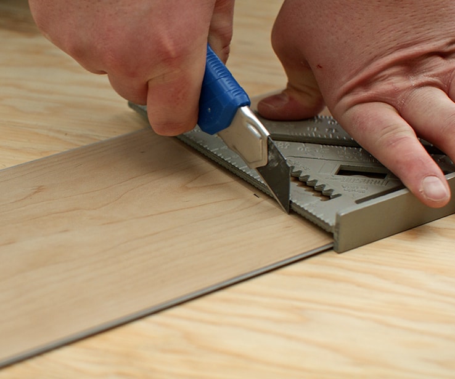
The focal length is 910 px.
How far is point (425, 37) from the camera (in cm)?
54.1
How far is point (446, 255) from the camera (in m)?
0.457
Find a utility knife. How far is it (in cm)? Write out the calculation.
Position in the image: (241, 128)
Endpoints: (207, 45), (288, 211)
Span in pixels = sqrt((288 - 207)^2 + (211 - 45)^2) = 185 px
True span ≈ 9.8 cm
Depth = focal length * true span / span in pixels = 910 * 9.8 / 185 = 48.2 cm
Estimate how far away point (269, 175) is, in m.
0.483
